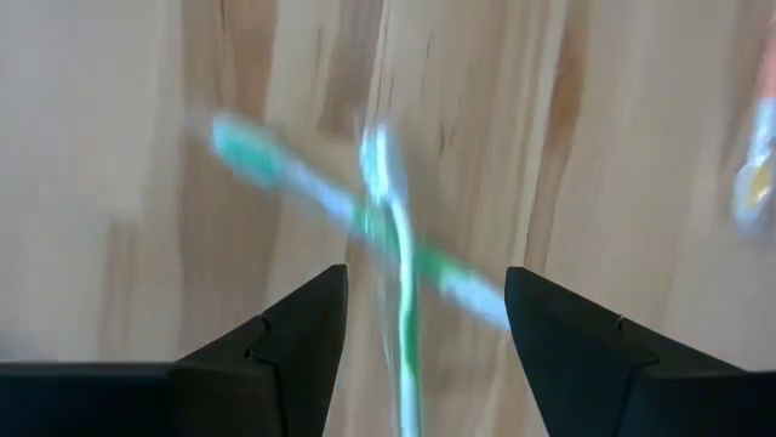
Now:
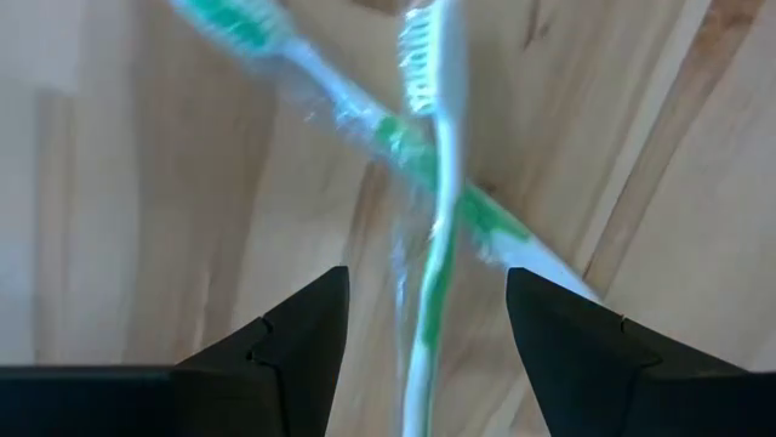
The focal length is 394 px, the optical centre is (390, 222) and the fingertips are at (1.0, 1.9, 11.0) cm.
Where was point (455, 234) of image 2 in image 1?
[416, 280]
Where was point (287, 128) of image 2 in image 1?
[291, 223]
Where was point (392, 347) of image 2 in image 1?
[385, 381]
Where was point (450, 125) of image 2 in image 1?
[401, 206]
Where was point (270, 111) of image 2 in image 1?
[278, 213]
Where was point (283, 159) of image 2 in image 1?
[289, 245]
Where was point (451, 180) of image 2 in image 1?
[408, 242]
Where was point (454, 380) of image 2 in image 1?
[438, 403]
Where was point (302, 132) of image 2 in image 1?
[300, 226]
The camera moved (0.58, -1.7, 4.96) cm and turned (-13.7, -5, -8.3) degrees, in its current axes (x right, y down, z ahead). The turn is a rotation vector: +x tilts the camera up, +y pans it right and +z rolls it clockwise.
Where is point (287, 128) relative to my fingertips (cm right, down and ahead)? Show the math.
Same point in image 1: (291, 223)
Lens distortion: small
Without the rotation = (291, 223) rotated by (13.7, 5, 8.3) degrees = (332, 116)
Shift in x = 332 - 287 = 45 px
Pixels from centre = 332 - 390 = -58 px
Depth = (focal length * move right - pixels from centre * move ahead) / shift = (394 * 0.58 - (-58) * 4.96) / 45 = (228.52 - (-287.68)) / 45 = 516.2 / 45 = 11.5 cm
Right of the camera = (x - centre x) * depth / focal length = (287 - 390) * 11.5 / 394 = -3.0 cm
Down from the camera = (y - centre y) * depth / focal length = (128 - 222) * 11.5 / 394 = -2.7 cm
From the fingertips = (right, down, depth) - fingertips = (-3.0, -2.7, 11.5) - (1.0, 1.9, 11.0) = (-4.0, -4.6, 0.5) cm
Is that point where the fingertips would close? no
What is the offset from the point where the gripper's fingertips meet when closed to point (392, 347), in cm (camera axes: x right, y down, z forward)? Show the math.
Same point in image 1: (385, 381)
Lens distortion: small
Without the rotation = (385, 381) rotated by (13.7, 5, 8.3) degrees = (404, 280)
Shift in y = 280 - 347 = -67 px
Pixels from centre = 280 - 222 = 58 px
Depth = (focal length * move down - pixels from centre * move ahead) / shift = (394 * (-1.7) - 58 * 4.96) / (-67) = (-669.8 - 287.68) / (-67) = -957.48 / (-67) = 14.3 cm
Right of the camera = (x - centre x) * depth / focal length = (392 - 390) * 14.3 / 394 = 0.1 cm
Down from the camera = (y - centre y) * depth / focal length = (347 - 222) * 14.3 / 394 = 4.5 cm
From the fingertips = (right, down, depth) - fingertips = (0.1, 4.5, 14.3) - (1.0, 1.9, 11.0) = (-0.9, 2.6, 3.3) cm
Is that point where the fingertips would close? no
